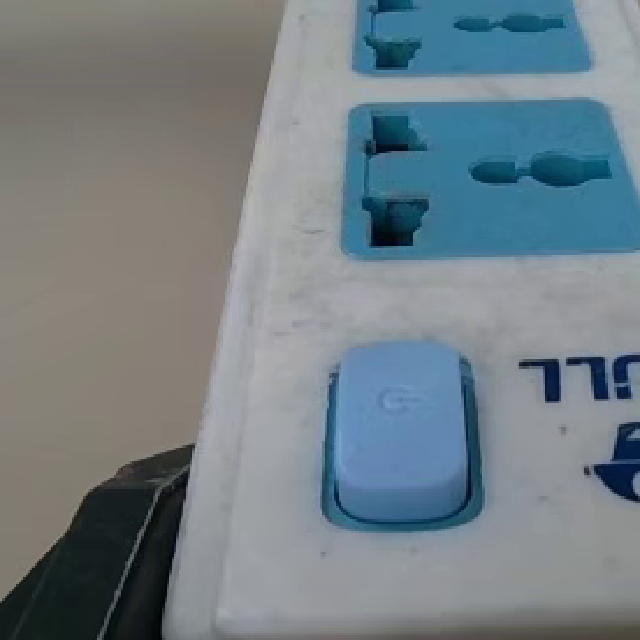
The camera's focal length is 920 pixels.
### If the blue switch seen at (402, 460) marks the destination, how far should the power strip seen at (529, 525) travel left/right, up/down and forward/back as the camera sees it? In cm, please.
left 1.0, up 0.5, forward 0.1

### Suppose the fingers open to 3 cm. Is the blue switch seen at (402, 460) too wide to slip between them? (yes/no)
No.

